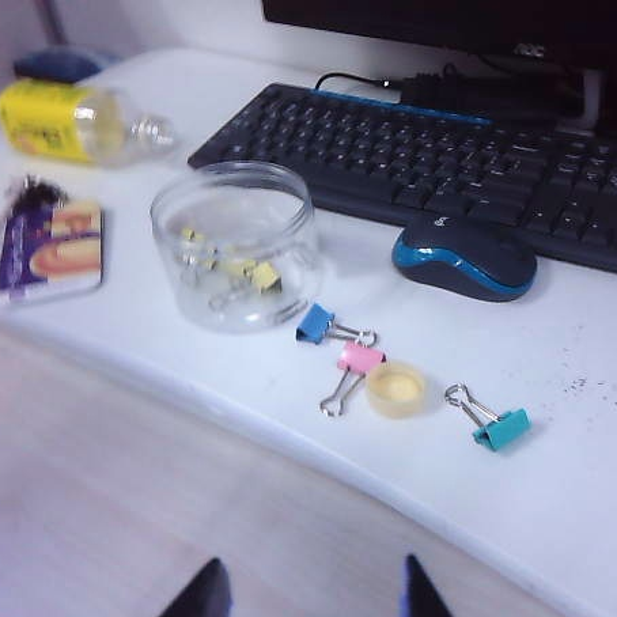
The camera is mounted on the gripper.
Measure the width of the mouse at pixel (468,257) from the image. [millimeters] Around 49 millimeters
